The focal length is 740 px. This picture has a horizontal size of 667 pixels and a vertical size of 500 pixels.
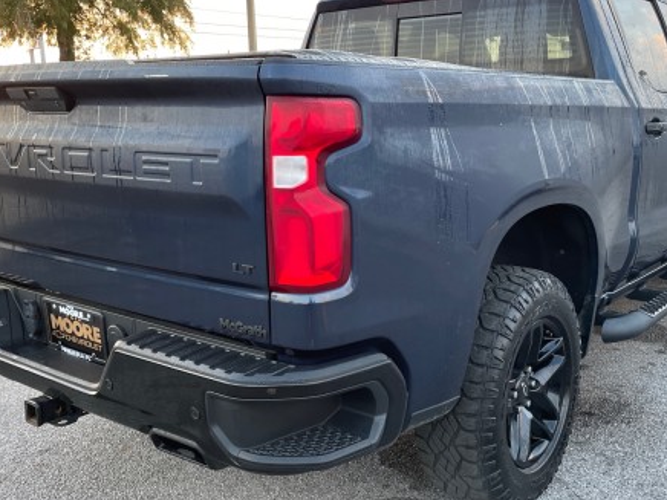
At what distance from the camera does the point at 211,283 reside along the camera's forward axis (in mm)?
2024

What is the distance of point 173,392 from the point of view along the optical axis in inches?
77.8

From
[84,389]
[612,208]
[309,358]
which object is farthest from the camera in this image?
[612,208]

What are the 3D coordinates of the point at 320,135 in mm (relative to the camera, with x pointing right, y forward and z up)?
(-31, 1795, 278)

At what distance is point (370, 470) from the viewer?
9.64 feet

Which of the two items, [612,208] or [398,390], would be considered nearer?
[398,390]

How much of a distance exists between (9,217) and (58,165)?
1.39ft

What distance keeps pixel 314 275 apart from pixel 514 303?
869 millimetres

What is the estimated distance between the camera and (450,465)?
95.9 inches

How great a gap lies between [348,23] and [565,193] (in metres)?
1.82

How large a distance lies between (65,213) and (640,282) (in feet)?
8.93

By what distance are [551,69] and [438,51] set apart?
0.58m

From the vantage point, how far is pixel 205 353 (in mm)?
2000

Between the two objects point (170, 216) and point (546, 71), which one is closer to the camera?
point (170, 216)

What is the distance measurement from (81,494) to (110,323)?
88 centimetres

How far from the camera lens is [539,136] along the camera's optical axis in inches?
96.5

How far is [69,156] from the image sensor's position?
2268 millimetres

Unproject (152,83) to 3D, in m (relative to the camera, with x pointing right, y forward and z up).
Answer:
(-0.49, 2.01, 0.45)

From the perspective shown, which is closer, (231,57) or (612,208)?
(231,57)

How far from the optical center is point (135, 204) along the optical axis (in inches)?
84.1

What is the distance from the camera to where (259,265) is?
189 cm

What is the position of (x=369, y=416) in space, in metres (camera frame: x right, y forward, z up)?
(0.10, 2.01, -0.45)

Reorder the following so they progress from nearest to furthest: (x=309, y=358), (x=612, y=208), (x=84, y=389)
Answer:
(x=309, y=358), (x=84, y=389), (x=612, y=208)
